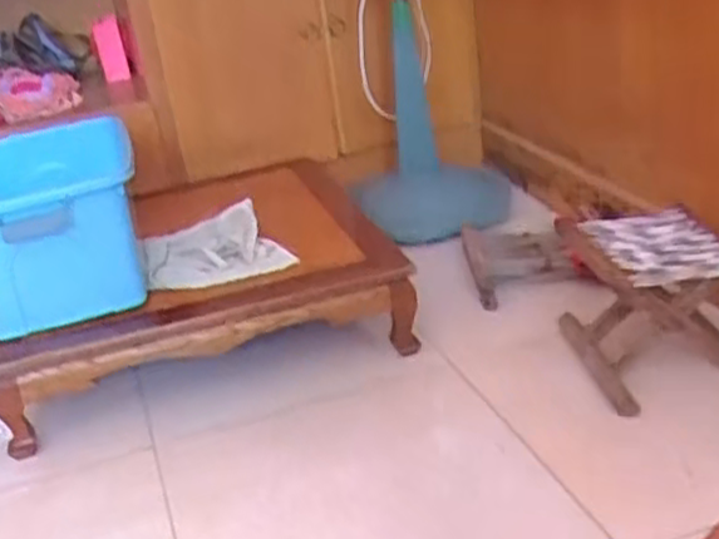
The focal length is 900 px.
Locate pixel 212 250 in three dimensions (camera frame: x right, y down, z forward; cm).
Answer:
(-26.0, -3.4, 159.1)

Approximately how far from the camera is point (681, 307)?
1.350 m

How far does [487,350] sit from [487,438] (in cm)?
22.6

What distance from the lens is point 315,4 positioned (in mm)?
2075

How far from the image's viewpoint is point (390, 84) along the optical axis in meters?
2.142

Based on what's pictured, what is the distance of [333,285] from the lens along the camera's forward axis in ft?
4.875

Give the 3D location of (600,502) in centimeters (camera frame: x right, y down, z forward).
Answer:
(33.9, 32.8, 128.4)

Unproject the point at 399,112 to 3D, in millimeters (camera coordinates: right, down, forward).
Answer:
(100, -395, 2269)

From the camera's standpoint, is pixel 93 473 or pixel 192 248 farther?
pixel 192 248

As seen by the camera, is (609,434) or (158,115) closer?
(609,434)

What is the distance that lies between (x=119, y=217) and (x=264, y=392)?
359 millimetres

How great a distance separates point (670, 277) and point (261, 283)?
0.648 meters

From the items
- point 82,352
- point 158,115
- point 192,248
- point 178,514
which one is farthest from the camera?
point 158,115

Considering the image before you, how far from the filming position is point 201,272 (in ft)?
5.199

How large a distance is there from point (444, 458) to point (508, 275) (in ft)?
1.600

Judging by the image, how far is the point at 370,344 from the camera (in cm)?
157.6

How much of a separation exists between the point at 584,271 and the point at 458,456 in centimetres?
49.4

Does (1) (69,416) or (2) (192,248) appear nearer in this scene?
(1) (69,416)

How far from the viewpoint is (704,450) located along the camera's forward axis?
130.7cm

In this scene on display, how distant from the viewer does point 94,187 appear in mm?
1347

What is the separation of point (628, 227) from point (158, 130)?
124.1cm

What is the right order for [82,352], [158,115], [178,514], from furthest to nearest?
[158,115]
[82,352]
[178,514]

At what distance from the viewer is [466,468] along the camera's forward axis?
1.328 metres
